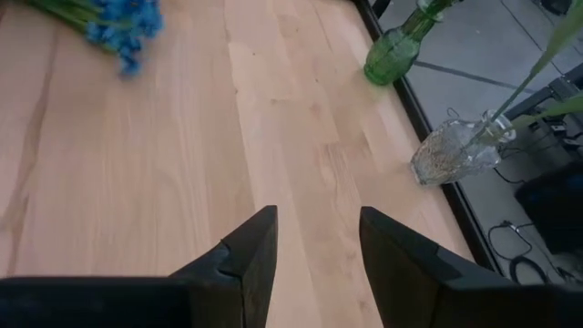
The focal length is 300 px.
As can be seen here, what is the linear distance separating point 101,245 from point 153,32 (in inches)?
9.80

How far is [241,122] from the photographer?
13.93 inches

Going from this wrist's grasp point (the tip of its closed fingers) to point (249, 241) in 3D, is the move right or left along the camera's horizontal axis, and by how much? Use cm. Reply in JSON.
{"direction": "left", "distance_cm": 2.1}

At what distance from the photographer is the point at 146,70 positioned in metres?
0.336

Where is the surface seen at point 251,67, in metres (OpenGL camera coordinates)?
(-0.057, 0.136, -0.408)

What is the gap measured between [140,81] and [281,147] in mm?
175

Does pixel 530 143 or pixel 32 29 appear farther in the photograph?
pixel 530 143

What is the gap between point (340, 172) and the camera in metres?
0.379

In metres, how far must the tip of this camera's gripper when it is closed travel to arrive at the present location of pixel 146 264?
0.199

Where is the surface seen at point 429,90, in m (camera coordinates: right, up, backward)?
(1.085, 0.594, -2.324)

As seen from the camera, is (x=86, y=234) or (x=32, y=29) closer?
(x=86, y=234)

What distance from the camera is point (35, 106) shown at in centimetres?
26.8

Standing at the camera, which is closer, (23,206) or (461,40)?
(23,206)

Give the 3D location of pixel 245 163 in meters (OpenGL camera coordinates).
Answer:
(-0.053, 0.002, -0.329)

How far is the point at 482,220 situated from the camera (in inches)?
70.20

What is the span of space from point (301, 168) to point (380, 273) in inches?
10.76

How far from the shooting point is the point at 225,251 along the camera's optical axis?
68 mm

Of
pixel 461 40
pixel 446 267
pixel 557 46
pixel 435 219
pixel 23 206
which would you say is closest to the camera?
pixel 446 267

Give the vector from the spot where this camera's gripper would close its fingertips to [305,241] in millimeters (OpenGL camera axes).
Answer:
(3, -62, -202)

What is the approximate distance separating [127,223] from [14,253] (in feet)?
0.241

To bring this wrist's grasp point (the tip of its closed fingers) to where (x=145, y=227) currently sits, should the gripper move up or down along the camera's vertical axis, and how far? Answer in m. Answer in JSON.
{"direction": "down", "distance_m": 0.036}

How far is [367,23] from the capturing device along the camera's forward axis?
23.69 inches

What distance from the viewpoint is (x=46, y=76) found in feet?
0.937

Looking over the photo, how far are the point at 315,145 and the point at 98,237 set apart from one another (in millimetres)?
254

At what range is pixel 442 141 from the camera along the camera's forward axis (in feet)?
1.264

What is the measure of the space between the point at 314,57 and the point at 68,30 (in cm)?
32.5

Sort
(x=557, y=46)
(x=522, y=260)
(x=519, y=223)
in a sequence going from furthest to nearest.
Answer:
(x=519, y=223)
(x=522, y=260)
(x=557, y=46)
